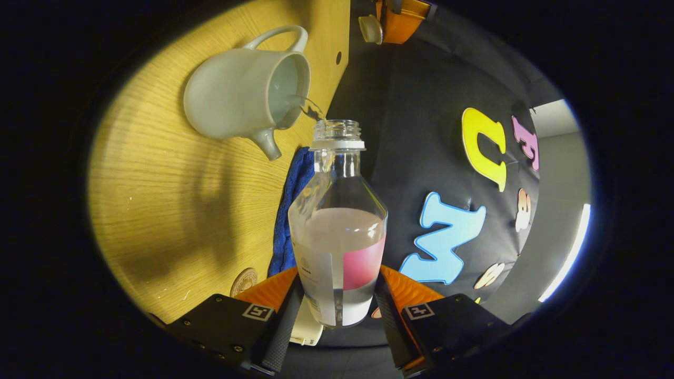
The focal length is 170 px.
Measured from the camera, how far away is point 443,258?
1.544ft

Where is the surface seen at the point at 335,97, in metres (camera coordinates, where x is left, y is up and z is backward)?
(0.011, 0.357, -0.459)

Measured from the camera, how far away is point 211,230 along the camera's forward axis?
0.143 m

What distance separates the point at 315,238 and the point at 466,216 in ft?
1.962

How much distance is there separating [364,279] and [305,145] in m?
0.373

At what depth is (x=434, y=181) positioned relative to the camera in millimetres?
444

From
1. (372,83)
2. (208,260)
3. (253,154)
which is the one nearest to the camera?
(208,260)

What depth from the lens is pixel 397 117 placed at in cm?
44.8

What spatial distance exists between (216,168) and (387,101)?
20.56 inches

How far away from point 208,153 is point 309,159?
0.226m

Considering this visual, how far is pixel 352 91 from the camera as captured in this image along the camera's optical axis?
448 mm

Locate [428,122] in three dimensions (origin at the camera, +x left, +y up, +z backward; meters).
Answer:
(-0.294, 0.265, -0.443)

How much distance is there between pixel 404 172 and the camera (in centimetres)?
44.9

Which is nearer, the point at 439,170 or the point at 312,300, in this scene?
the point at 312,300

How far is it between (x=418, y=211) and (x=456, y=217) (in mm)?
159

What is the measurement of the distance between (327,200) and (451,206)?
1.706ft

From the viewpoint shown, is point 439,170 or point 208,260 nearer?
point 208,260

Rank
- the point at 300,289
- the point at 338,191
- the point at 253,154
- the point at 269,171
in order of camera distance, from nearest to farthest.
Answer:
the point at 338,191 → the point at 300,289 → the point at 253,154 → the point at 269,171

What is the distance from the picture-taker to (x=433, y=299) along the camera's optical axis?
67 mm

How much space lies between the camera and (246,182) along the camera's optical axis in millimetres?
200

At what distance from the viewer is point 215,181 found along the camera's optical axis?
137 millimetres

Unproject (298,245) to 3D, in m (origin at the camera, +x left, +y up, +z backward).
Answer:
(0.020, -0.030, -0.081)

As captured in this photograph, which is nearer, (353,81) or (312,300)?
(312,300)
